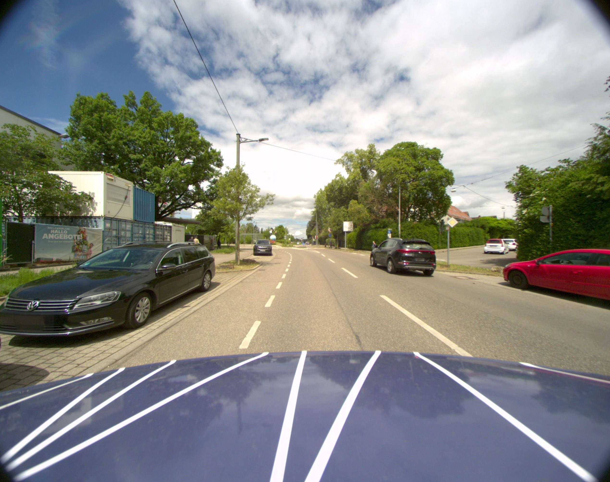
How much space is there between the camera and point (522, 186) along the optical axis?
11996 mm

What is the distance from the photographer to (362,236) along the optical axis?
119 ft

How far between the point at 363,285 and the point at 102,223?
16075 mm

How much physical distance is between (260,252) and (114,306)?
17922 millimetres

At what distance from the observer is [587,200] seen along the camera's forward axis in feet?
29.0

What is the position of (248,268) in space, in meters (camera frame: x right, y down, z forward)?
(-3.21, 1.56, 12.37)

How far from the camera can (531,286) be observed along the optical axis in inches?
263

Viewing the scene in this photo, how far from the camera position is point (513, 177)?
1261 centimetres

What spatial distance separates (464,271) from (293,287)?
919cm

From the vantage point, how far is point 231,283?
849cm

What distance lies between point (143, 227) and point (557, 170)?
26.5m

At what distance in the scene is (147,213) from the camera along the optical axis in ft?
58.1

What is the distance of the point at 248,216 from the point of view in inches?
501

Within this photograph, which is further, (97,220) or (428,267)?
(97,220)

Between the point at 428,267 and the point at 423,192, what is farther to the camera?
the point at 423,192

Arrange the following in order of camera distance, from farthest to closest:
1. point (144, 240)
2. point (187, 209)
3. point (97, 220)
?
point (187, 209), point (144, 240), point (97, 220)

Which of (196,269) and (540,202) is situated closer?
(196,269)

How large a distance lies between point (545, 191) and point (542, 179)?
73 centimetres

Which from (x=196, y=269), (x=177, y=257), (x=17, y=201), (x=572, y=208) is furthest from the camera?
(x=17, y=201)

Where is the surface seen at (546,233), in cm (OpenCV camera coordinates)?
(1119, -36, 1011)

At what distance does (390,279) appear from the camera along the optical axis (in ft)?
30.5

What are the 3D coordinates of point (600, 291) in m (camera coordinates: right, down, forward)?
(6.92, 1.18, 5.11)

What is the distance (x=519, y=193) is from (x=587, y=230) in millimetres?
4237
